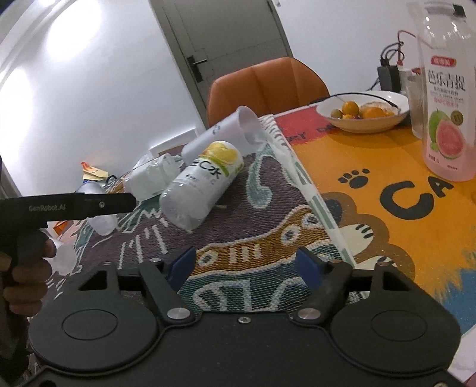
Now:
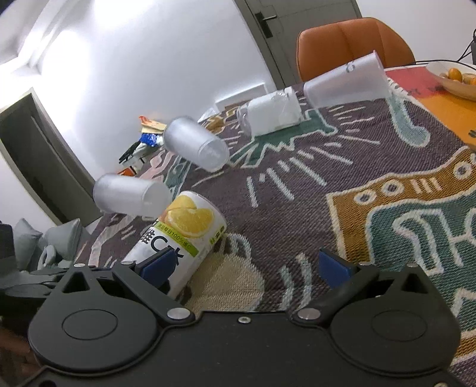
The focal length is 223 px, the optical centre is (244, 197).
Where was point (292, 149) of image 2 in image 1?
[158, 216]
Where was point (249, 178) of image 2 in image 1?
[124, 243]
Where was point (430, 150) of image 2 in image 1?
[267, 212]
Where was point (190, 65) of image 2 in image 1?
[126, 112]
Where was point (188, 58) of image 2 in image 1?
[124, 104]
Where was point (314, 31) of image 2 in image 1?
[227, 78]
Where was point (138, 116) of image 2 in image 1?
[80, 162]
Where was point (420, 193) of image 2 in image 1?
[234, 262]
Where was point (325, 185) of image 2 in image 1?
[165, 253]
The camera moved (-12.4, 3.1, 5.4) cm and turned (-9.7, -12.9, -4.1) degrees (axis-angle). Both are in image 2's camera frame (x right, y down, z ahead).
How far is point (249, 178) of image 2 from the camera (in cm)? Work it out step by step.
Same point in image 1: (124, 243)
Lens distortion: too large to triangulate
Depth: about 29.5 cm
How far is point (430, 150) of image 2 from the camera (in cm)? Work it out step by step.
Same point in image 1: (267, 212)
Lens distortion: too large to triangulate
Depth: about 17.4 cm
